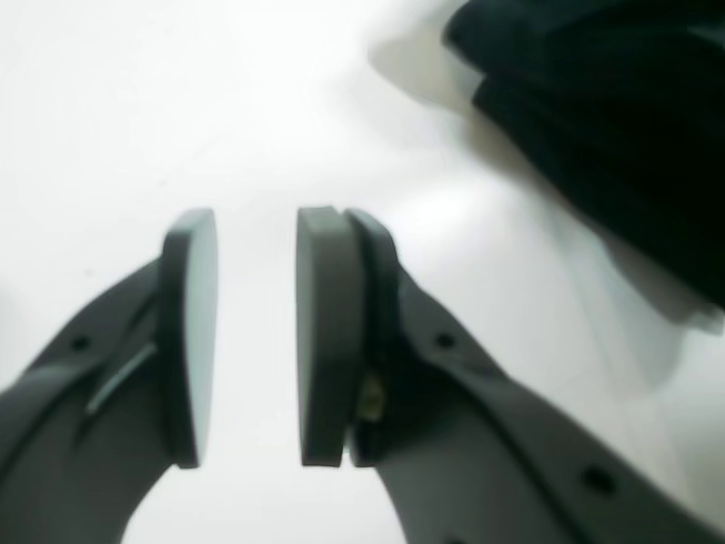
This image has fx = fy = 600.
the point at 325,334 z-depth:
89 millimetres
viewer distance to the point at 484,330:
242 millimetres
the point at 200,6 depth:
228 millimetres
